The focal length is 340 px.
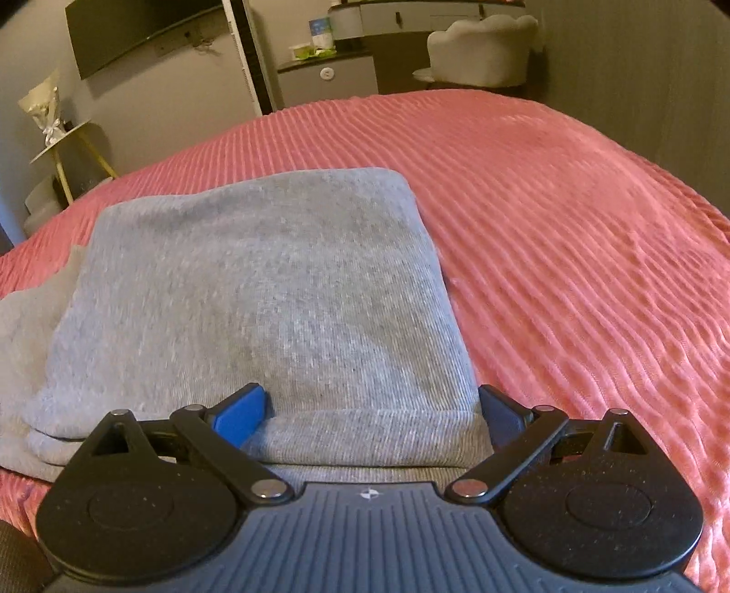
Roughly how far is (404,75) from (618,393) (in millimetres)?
1620

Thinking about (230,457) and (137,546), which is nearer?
(137,546)

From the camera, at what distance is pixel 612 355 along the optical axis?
0.163 metres

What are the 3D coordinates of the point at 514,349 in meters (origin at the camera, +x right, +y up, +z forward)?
(0.081, -0.023, 0.180)

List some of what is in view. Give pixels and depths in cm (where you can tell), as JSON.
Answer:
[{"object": "cabinet", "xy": [329, 77], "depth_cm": 123.9}, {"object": "wall-mounted screen", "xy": [136, 32]}, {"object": "bouquet", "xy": [49, 122]}, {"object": "white chair", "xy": [483, 49], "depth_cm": 100.2}, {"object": "pink ribbed bedspread", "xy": [570, 219], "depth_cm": 25.5}]

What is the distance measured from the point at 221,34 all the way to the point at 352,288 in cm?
198.8

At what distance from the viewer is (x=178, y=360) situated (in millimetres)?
184

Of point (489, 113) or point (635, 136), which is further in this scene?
point (635, 136)

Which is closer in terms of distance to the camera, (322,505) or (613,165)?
(322,505)

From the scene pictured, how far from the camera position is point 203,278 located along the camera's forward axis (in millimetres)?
222

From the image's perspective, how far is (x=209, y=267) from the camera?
22.9 cm

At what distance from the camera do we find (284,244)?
233 millimetres

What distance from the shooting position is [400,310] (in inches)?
7.03

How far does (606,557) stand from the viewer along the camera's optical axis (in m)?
0.033

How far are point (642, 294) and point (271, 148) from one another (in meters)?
0.484

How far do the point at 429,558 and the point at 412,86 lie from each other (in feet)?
5.642

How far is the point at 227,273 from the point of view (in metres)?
0.220

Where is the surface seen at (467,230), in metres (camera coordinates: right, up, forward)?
(0.078, 0.063, 0.262)
